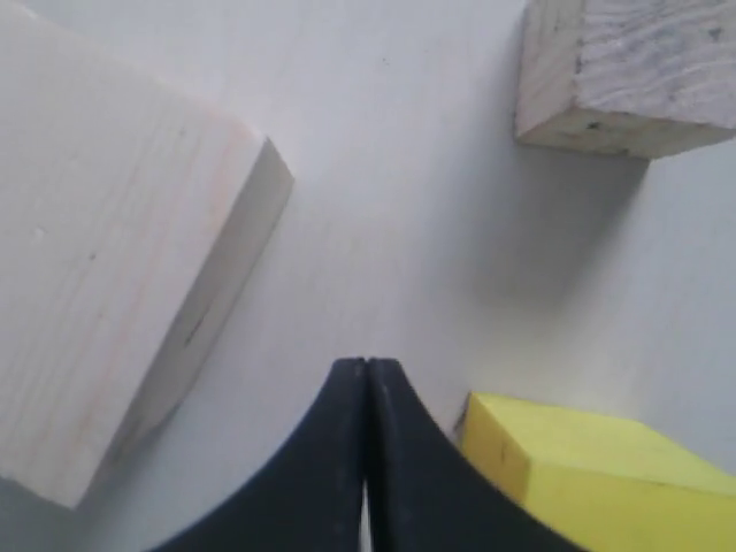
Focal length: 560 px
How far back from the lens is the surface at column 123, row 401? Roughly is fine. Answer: It's 0.11 m away.
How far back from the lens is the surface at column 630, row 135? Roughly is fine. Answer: It's 0.16 m away.
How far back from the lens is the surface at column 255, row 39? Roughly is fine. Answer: It's 0.19 m away.
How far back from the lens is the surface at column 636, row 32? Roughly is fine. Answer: It's 0.15 m away.
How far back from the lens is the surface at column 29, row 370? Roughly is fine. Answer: It's 0.10 m away.
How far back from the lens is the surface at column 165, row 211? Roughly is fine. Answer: It's 0.11 m away.
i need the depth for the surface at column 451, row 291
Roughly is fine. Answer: Roughly 0.19 m.
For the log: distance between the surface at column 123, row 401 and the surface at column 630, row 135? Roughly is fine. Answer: Close to 0.15 m.
